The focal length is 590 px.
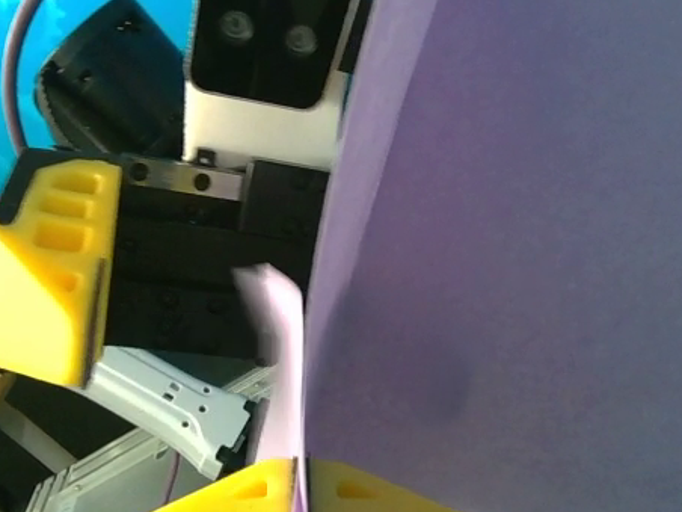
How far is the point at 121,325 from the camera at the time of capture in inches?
7.33

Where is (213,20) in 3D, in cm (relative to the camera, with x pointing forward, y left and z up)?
(16.2, 3.5, 6.5)

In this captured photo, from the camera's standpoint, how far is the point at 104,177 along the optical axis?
0.15 metres

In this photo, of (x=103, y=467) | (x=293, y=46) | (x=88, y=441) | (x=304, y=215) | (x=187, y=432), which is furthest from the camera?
(x=88, y=441)

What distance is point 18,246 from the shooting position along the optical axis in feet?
0.39

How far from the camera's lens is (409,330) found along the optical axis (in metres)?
0.13

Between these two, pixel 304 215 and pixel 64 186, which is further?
pixel 304 215

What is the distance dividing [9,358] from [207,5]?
10.4 cm

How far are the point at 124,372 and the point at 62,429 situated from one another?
136.8 cm

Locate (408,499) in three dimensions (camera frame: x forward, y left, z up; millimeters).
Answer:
(75, -9, -31)

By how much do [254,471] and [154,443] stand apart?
837 mm

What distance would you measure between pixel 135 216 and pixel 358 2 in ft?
0.31

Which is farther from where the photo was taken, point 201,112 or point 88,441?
point 88,441

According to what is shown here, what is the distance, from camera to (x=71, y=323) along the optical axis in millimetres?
112

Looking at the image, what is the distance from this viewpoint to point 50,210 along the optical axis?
13.6cm

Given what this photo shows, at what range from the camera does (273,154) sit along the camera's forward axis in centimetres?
18.8

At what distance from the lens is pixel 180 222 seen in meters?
0.19

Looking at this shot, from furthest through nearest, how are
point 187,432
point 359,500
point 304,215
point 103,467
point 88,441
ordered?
point 88,441 → point 103,467 → point 187,432 → point 304,215 → point 359,500

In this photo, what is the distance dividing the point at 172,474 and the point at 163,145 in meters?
0.61

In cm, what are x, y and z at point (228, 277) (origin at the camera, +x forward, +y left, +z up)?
(19.2, 3.7, -0.7)

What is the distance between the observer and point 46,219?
0.13m

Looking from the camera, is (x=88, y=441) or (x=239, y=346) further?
(x=88, y=441)
